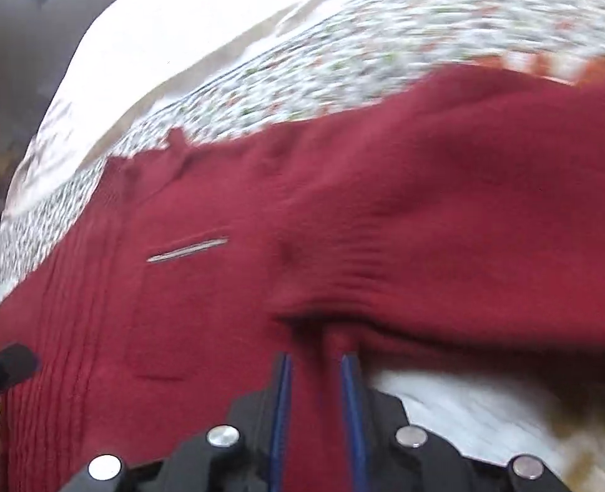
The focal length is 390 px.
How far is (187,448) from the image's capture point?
0.231 feet

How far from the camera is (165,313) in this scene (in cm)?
26.2

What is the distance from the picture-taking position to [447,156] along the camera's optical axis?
0.560ft

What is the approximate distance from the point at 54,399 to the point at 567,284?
0.398 meters

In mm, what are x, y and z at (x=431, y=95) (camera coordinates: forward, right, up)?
(179, 66, 78)

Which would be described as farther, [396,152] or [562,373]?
[396,152]

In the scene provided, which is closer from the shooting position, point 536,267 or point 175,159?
point 536,267

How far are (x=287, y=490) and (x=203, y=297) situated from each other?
0.449 feet

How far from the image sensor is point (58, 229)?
0.487 m

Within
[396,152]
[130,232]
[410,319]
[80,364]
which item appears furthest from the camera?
[130,232]

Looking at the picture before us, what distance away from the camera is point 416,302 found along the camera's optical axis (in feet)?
0.513

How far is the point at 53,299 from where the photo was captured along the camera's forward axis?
1.237ft

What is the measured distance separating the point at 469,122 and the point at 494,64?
0.065m

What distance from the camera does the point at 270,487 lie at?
2.60 inches

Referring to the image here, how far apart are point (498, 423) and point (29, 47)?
2519mm

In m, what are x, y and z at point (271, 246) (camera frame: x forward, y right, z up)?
(0.234, -0.019, 0.000)

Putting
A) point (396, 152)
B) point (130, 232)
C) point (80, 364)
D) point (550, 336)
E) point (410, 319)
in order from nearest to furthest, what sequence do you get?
point (550, 336) → point (410, 319) → point (396, 152) → point (80, 364) → point (130, 232)

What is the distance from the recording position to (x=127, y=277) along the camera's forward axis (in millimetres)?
308

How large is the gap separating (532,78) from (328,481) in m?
0.219

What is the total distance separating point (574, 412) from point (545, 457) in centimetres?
2.1

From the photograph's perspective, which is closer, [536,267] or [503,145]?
[536,267]

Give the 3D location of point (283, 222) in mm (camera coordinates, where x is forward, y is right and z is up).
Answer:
(233, -12, 14)

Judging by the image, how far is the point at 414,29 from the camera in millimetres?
242
